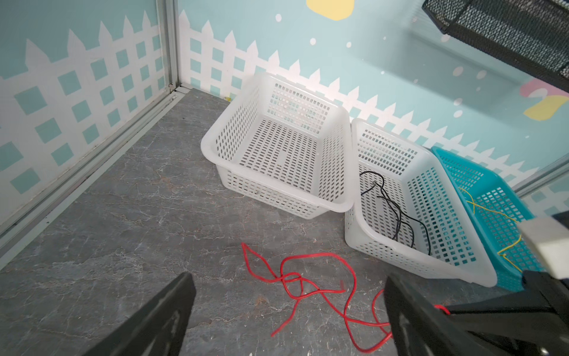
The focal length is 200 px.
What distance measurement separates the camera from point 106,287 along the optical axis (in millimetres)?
243

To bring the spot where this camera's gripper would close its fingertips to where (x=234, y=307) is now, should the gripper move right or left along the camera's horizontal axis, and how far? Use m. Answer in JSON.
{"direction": "left", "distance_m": 0.073}

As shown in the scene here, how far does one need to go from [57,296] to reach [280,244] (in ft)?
0.912

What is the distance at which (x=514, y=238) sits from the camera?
0.540 metres

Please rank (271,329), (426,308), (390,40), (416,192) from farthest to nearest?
(416,192), (390,40), (271,329), (426,308)

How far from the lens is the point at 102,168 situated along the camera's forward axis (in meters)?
0.333

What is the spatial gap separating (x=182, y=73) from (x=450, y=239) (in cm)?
77.7

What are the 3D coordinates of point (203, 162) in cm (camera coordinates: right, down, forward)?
(-17.2, -2.0, 40.9)

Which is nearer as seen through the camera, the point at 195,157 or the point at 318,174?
the point at 195,157

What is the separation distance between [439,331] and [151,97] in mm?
659

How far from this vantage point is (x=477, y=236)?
1.249 ft

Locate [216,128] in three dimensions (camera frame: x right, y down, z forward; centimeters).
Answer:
(-11.9, -7.0, 33.3)

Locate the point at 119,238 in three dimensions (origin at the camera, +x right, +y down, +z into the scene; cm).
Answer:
(-23.6, 8.7, 27.9)

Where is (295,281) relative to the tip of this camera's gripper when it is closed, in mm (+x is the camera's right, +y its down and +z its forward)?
(13, 115, 226)

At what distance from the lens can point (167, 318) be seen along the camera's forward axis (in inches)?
3.03

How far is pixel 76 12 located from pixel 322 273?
543mm

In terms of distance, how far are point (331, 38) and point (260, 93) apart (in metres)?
0.216

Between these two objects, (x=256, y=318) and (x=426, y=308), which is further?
(x=256, y=318)

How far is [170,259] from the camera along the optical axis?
0.931 feet

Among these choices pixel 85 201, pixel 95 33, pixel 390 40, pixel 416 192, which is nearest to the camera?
pixel 85 201

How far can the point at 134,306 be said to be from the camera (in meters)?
0.240

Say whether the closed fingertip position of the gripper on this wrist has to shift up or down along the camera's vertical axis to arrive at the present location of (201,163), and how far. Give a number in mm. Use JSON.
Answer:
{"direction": "up", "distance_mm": 68}

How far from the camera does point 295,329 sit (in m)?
0.280

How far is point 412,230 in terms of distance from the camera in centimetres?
47.9

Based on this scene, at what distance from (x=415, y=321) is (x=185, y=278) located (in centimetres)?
9.5

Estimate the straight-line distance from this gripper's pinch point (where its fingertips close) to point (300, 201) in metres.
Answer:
0.241

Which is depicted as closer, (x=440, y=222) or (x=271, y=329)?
(x=271, y=329)
